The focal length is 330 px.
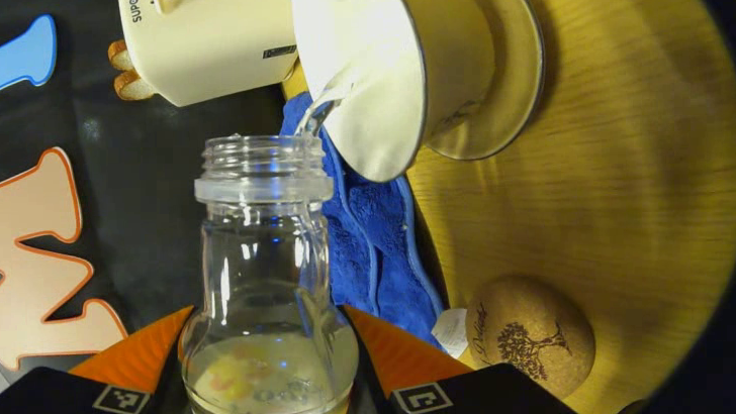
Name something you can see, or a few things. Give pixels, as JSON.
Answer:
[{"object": "white flared teacup", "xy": [376, 50]}, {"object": "thin water stream", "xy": [318, 109]}]

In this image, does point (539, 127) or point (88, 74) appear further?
point (88, 74)

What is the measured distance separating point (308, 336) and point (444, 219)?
4.91 inches

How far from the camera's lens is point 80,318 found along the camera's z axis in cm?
29.5

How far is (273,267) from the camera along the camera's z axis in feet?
0.276

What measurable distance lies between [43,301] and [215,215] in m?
0.472

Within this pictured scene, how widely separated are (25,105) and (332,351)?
529mm

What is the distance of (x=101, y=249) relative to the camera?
0.322 m

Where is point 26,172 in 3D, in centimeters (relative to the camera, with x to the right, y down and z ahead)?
(-46.4, -4.2, 25.6)

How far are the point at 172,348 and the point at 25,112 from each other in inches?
19.12

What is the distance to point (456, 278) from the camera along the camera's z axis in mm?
198

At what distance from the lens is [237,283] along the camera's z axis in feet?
0.272

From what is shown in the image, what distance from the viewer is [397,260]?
221mm

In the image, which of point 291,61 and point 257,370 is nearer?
point 257,370

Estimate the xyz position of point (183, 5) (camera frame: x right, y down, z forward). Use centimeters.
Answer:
(-12.2, -16.7, 16.1)

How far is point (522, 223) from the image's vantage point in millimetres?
141

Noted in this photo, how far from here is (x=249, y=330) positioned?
0.083 m

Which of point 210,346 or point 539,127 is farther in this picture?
point 539,127
